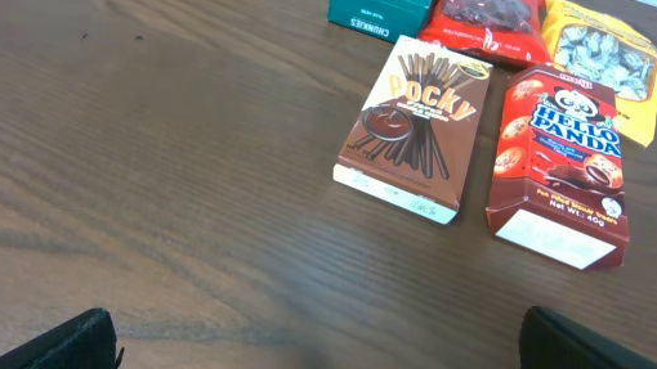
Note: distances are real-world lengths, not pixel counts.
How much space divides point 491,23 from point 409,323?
0.269m

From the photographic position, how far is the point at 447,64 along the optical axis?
1.028 feet

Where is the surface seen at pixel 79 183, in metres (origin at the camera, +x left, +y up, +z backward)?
(0.140, 0.001, -0.227)

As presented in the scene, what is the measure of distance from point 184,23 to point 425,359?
294 mm

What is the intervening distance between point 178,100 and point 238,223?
0.104 meters

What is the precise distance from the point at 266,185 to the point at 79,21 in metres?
0.204

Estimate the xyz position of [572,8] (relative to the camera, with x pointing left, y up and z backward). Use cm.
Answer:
(-22.8, 16.5, -39.8)

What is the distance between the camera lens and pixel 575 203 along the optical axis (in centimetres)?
23.2

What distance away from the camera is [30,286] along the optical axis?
0.191 metres

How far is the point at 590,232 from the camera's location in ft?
0.749

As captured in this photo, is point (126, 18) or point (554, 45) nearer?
point (126, 18)

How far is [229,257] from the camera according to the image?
8.61 inches

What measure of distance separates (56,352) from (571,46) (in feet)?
1.345

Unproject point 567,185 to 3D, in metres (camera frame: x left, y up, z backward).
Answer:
(-0.134, -0.001, -0.240)

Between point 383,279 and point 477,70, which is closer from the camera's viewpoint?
point 383,279

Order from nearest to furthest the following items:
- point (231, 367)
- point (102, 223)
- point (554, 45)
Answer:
point (231, 367) → point (102, 223) → point (554, 45)

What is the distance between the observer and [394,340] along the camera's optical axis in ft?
0.688

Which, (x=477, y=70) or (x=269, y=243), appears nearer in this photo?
(x=269, y=243)

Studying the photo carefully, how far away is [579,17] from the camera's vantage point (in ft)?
1.271

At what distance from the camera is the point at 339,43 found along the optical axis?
349 mm

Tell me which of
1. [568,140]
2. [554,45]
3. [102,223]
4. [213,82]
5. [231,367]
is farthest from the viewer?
[554,45]

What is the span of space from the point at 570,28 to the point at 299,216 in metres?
0.306

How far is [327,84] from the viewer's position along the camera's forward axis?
315mm
